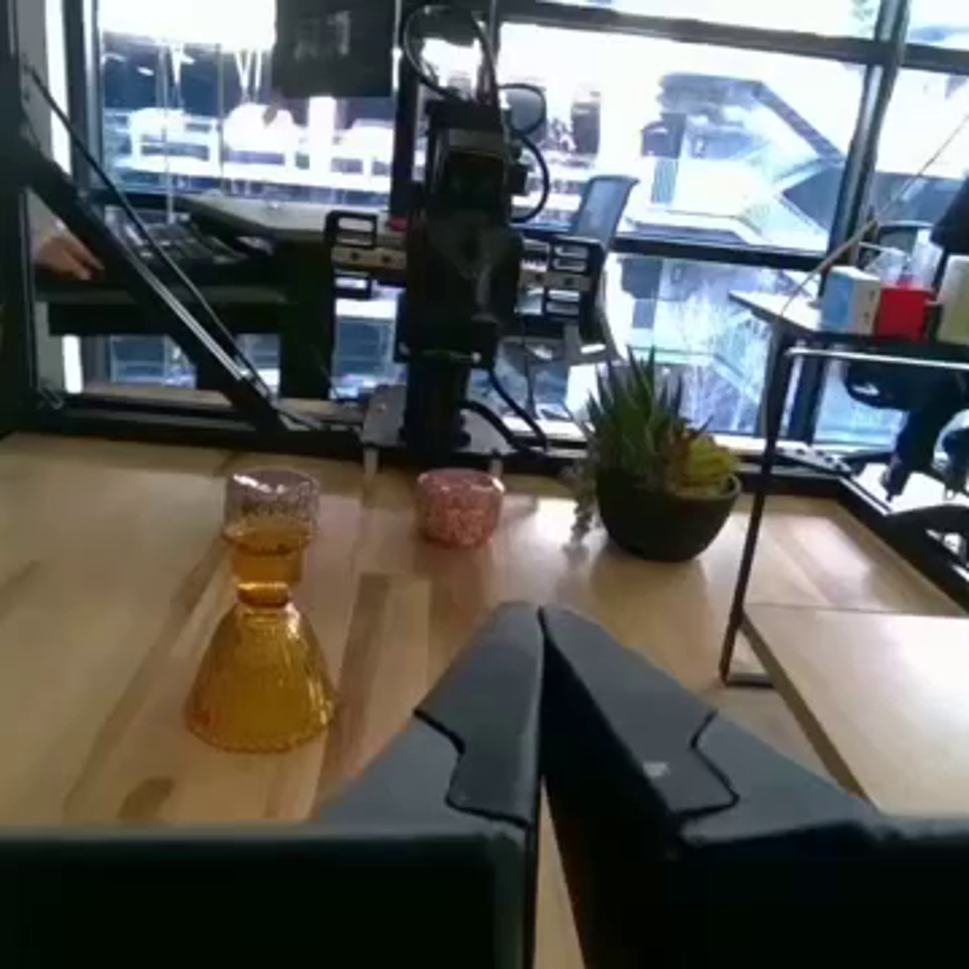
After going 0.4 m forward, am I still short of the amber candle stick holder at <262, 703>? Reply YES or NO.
NO
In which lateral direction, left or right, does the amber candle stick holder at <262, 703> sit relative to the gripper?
The answer is left.
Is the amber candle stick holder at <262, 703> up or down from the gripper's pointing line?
You'd move down.
